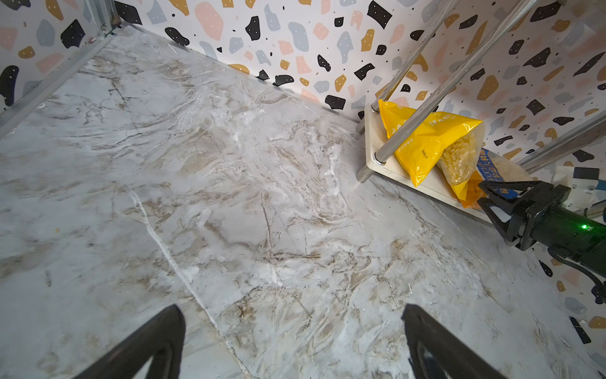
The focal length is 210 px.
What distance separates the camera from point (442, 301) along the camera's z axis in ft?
1.29

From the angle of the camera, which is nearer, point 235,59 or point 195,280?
point 195,280

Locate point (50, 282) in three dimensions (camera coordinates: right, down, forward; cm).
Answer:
(-25.6, 7.8, 21.8)

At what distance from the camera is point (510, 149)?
676mm

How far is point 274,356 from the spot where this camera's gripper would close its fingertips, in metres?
0.21

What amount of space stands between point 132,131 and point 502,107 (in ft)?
2.80

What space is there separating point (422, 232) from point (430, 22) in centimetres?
41.1

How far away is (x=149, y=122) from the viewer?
347 millimetres

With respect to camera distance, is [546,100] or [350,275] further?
[546,100]

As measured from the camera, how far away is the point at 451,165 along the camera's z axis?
42.5 cm

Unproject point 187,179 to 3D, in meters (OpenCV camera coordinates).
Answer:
(-0.170, -0.029, 0.323)

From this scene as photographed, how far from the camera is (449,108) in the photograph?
0.58 metres

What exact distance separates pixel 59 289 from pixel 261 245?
0.709 ft

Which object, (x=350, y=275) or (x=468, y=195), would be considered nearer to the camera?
(x=350, y=275)

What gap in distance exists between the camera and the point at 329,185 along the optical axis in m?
0.43

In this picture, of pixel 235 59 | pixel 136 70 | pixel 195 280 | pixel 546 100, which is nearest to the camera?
pixel 195 280

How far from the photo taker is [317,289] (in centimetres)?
31.7

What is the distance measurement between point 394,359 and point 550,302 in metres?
0.52

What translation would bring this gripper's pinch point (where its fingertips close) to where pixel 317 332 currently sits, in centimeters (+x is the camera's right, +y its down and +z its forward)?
(2.5, 11.6, 19.3)

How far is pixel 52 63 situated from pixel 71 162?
0.808 ft

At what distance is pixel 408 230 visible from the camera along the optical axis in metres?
0.45

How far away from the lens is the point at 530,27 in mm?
438

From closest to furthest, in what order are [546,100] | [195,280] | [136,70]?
[195,280] < [136,70] < [546,100]

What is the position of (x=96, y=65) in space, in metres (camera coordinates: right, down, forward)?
(-0.345, -0.216, 0.362)

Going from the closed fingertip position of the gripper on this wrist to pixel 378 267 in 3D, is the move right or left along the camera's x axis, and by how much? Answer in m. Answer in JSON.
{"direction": "right", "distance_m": 0.142}

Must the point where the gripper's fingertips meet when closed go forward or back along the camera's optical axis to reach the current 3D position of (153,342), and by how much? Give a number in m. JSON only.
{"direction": "back", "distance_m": 0.020}

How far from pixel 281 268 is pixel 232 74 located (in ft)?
1.38
